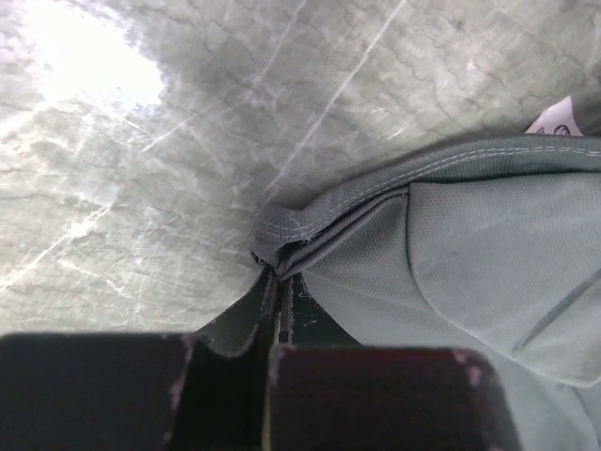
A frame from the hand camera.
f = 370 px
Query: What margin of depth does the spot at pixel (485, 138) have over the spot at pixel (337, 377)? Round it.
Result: 4 inches
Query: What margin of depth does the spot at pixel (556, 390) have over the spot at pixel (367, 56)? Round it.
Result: 5 inches
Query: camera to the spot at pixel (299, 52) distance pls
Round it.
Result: 4 inches
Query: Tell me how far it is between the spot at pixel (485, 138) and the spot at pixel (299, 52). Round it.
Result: 3 inches
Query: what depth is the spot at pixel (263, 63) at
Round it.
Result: 4 inches
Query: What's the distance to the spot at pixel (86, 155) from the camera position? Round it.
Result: 4 inches
